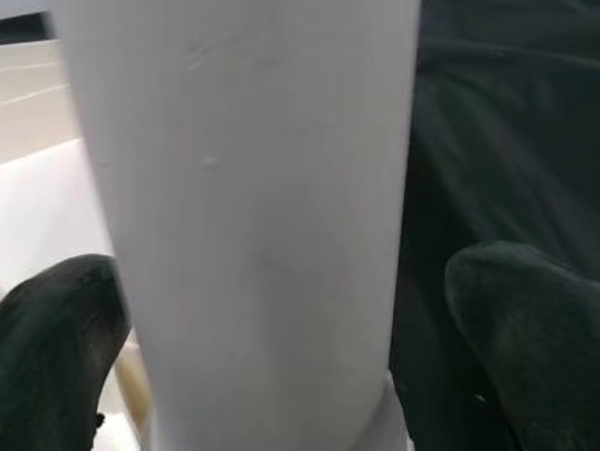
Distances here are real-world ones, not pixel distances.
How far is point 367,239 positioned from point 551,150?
0.760 feet

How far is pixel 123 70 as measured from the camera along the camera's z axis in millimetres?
52

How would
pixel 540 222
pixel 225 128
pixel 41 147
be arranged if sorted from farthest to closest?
pixel 41 147 > pixel 540 222 > pixel 225 128

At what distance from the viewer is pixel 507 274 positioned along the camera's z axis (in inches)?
3.53

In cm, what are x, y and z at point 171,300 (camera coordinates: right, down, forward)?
(-1.5, 0.9, 6.3)

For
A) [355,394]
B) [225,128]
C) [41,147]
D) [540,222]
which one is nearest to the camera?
[225,128]

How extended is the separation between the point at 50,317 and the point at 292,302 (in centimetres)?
3.3

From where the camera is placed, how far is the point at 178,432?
0.075m

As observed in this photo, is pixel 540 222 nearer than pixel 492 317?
No

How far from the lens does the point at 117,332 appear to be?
0.082 metres

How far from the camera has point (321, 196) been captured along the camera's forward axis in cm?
5.6

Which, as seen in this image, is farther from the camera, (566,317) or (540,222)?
(540,222)

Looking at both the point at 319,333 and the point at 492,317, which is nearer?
the point at 319,333

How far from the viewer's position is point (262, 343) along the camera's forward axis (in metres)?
0.063

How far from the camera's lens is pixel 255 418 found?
6.9 cm

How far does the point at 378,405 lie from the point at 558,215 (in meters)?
0.165

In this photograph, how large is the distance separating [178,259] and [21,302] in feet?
0.088

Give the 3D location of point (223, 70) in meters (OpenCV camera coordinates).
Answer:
(-0.007, -0.014, 0.049)

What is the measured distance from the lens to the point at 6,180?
0.924 feet

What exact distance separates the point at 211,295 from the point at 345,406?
2.4 centimetres

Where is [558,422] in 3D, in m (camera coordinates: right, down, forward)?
(0.032, 0.025, 0.073)

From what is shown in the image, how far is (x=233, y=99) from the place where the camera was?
0.165 feet

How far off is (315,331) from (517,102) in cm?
28.6
